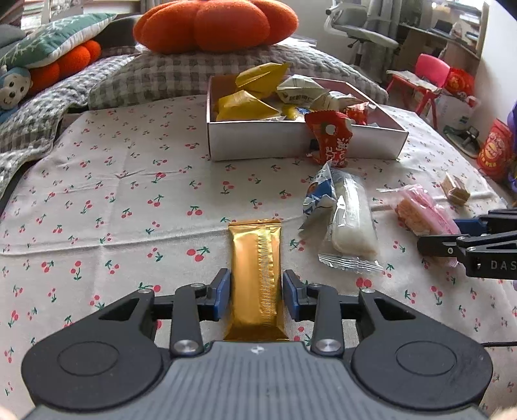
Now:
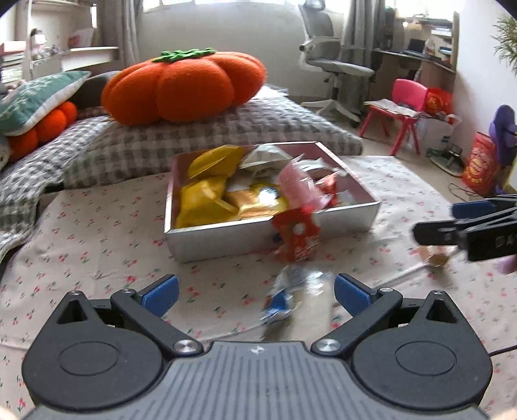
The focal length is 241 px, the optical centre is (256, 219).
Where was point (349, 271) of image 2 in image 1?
[382, 186]
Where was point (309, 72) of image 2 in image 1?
[334, 37]
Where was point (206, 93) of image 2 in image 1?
[244, 25]
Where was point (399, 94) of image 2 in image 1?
[422, 68]
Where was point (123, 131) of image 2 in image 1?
[155, 58]
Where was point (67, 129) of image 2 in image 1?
[90, 65]
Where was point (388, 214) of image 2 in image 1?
[412, 151]
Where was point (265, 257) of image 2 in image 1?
[301, 161]
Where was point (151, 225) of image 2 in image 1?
[183, 133]
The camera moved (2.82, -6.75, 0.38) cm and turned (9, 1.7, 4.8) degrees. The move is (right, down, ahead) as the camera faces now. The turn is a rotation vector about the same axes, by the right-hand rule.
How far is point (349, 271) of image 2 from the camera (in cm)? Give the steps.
In image 1: (382, 186)
Lens distortion: too large to triangulate
Depth by eye: about 24.7 cm
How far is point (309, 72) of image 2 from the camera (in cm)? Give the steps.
In image 1: (334, 37)
Lens distortion: too large to triangulate
Depth by eye: about 200.9 cm
